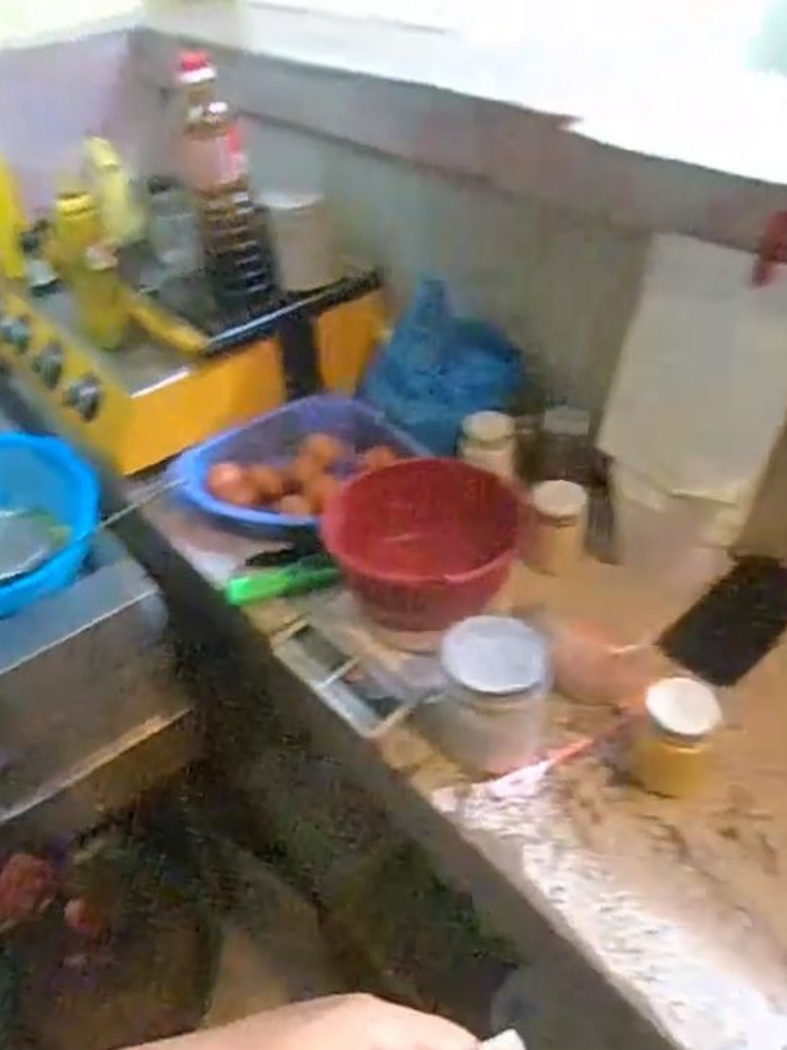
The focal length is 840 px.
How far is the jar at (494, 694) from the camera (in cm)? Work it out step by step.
Opposite edges: (493, 614), (493, 776)
Real size ≈ 13.4 cm
Size in the image = 776 - 614 = 162 px
Depth = focal length * real size / size in the image = 840 * 13.4 / 162 = 69.5 cm
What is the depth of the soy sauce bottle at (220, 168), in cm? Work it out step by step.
Opposite edges: (197, 49), (249, 318)
Real size ≈ 30.4 cm
Size in the image = sqrt((249 - 197)^2 + (318 - 49)^2) = 274 px
Depth = focal length * real size / size in the image = 840 * 30.4 / 274 = 93.2 cm
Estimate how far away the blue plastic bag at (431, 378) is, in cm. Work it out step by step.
Opposite edges: (397, 319), (510, 410)
Real size ≈ 17.8 cm
Size in the image = sqrt((510 - 397)^2 + (410 - 319)^2) = 145 px
Depth = focal length * real size / size in the image = 840 * 17.8 / 145 = 103.1 cm
